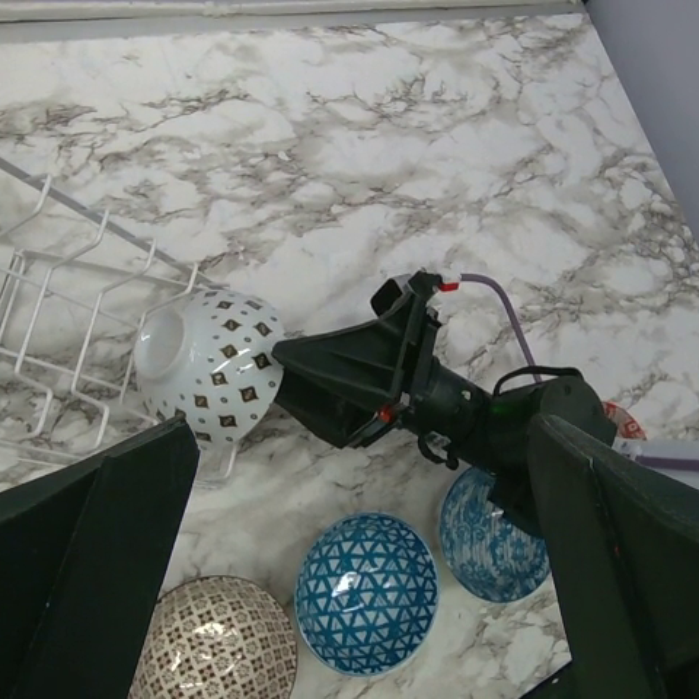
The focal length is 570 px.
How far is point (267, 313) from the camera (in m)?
0.388
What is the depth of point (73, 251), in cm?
46.8
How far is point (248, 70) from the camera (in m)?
0.570
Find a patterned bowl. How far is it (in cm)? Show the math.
Pixel: (369, 575)
Endpoints: (312, 649), (421, 540)
Span in pixels = sqrt((421 - 312)**2 + (649 - 540)**2) = 154 px
Real span ~ 11.3 cm
Distance = focal length * real span / span in pixels = 570 * 11.3 / 154 = 41.8 cm
